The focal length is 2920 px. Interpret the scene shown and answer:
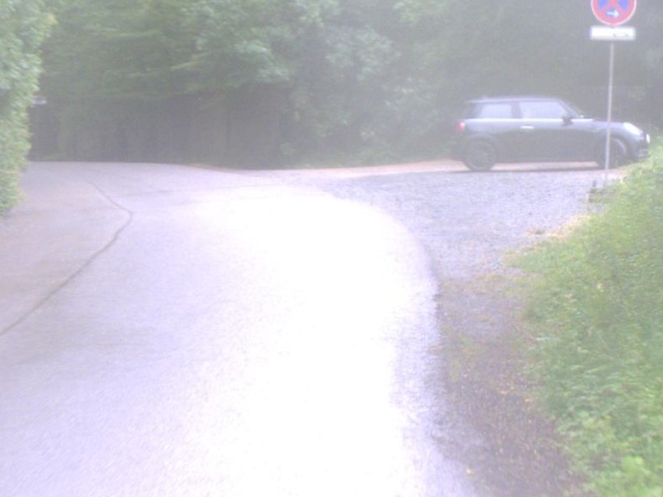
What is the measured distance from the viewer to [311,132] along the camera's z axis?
7470cm

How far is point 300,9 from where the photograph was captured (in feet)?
227

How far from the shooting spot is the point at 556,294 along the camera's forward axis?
87.5 feet

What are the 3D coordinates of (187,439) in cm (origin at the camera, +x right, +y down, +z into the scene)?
(-73, 96, 1481)

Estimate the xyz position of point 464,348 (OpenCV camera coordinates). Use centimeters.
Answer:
(93, 69, 2050)

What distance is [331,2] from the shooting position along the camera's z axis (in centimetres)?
6689

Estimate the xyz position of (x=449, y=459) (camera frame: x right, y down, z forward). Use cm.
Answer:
(59, 105, 1477)

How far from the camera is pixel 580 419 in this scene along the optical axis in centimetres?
1775

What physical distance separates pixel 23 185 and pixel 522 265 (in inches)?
687

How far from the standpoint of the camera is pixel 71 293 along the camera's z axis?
24699 mm

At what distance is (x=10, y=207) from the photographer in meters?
43.3

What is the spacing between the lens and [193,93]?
7896 cm

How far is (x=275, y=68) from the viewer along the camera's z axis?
233 feet
